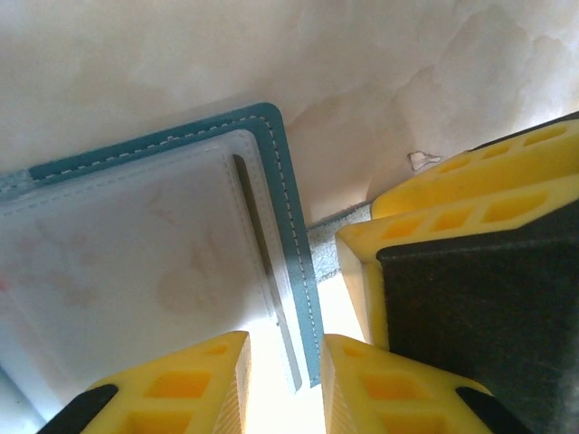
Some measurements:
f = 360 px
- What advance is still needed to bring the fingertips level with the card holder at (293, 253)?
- The along-axis distance from the fingertips to the card holder at (293, 253) works out to 2.4 centimeters.
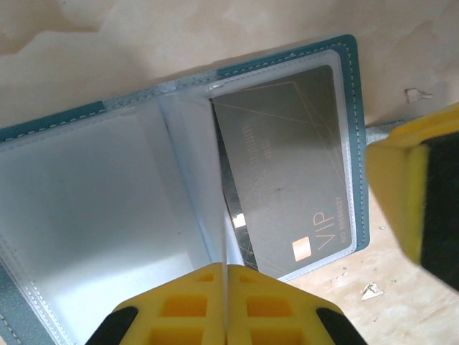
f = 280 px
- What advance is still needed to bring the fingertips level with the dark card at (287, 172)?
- The along-axis distance from the fingertips to the dark card at (287, 172) works out to 4.3 centimeters.
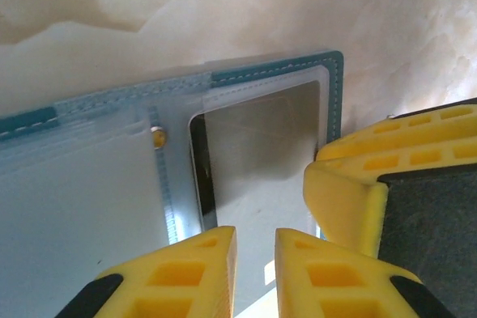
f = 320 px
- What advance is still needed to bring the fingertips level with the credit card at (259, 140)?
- The along-axis distance from the fingertips to the credit card at (259, 140) works out to 3.3 centimeters.
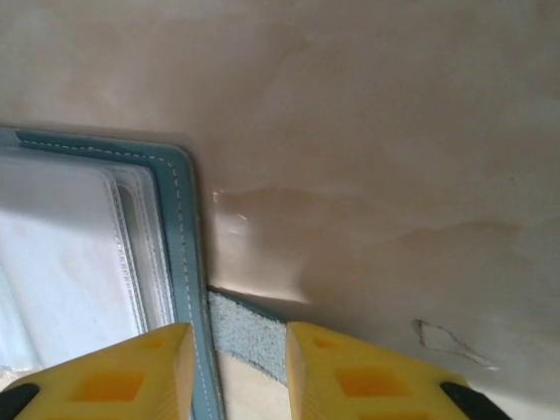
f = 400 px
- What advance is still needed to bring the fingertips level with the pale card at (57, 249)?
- The along-axis distance from the fingertips to the pale card at (57, 249) works out to 2.8 centimeters.
